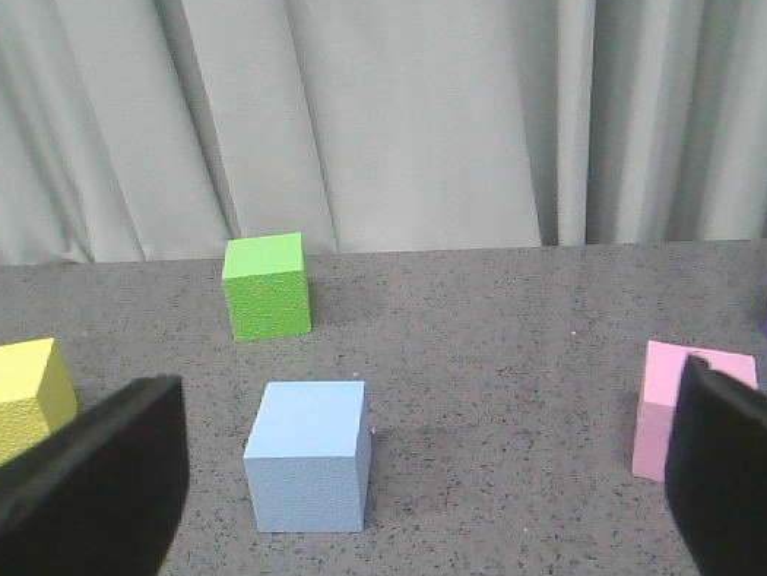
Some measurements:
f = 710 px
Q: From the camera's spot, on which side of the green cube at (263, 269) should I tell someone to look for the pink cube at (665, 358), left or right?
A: right
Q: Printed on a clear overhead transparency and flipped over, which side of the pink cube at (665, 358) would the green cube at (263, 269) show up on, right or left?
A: right
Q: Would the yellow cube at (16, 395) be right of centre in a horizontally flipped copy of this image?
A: yes
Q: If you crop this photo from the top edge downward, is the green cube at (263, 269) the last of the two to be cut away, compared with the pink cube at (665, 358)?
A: no
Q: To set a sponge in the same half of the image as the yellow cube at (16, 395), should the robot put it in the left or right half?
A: left
